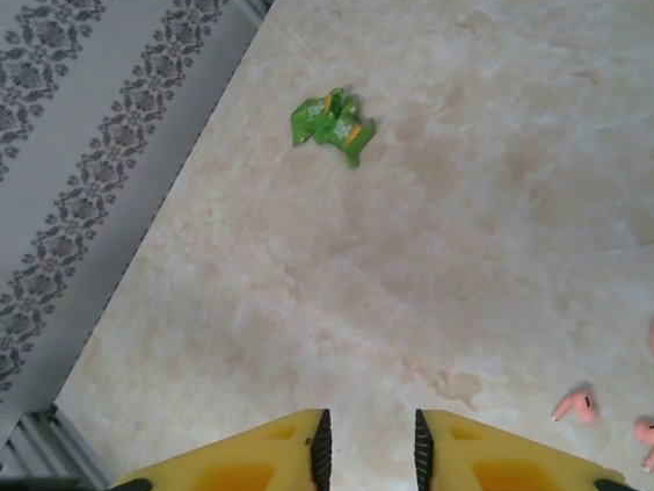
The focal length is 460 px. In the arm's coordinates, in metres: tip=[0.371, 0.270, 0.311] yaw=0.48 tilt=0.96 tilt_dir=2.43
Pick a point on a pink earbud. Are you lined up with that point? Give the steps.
Pink earbud: at (653, 433)
Where the gripper would land if it went straight down: (560, 450)
Error right in the picture ≈ 0.062 m
Error up in the picture ≈ 0.008 m
Picture right, in the arm's axes = (cos(yaw), sin(yaw)) = (cos(0.48), sin(0.48)) = (0.887, 0.462)
Picture up, in the arm's axes = (-sin(yaw), cos(yaw)) = (-0.462, 0.887)
Move = error right · picture right + error up · picture up = 0.062 · (0.887, 0.462) + 0.008 · (-0.462, 0.887) = (0.051, 0.036) m
Target = tip + move = (0.371, 0.270) + (0.051, 0.036) = (0.422, 0.306) m
Length of the move = √(0.051² + 0.036²) = 0.062 m
Lined up (within 0.02 m)? 0.062 ≥ 0.02, so no
